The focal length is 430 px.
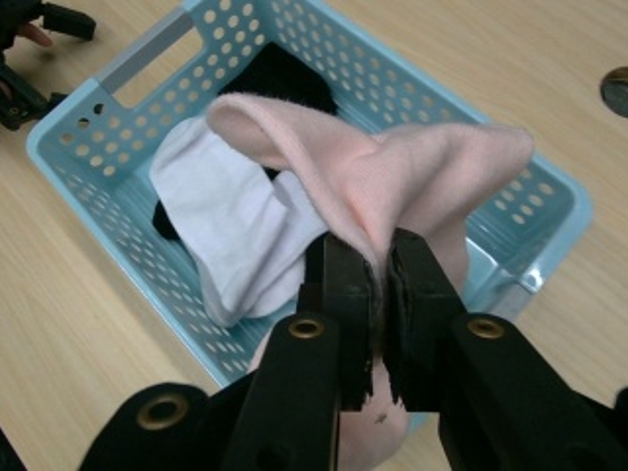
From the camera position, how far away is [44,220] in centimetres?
36.3

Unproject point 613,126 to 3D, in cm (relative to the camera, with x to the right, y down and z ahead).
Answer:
(23.1, -8.4, 31.6)

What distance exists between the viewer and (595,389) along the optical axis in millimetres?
265

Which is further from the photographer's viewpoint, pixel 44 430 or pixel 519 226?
pixel 44 430

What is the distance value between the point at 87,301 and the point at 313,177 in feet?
1.00

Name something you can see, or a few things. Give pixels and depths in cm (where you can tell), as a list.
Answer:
- basket (546, 201): 24.7 cm
- white sock (222, 222): 31.6 cm
- pink sock (379, 167)

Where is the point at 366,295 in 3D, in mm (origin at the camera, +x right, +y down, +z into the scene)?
(10, 11, 78)

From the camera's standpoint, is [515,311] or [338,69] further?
[338,69]

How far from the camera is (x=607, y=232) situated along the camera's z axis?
29.3 cm

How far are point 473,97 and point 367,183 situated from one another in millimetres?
283

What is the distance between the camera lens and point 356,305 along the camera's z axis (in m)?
0.08

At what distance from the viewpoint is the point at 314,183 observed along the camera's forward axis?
0.312 feet

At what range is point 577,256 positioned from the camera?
0.29 metres

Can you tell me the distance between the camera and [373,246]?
0.315ft

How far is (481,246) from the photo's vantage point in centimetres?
30.1

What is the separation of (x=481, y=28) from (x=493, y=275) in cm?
21.7

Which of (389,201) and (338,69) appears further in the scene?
(338,69)

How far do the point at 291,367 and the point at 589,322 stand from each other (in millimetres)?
289
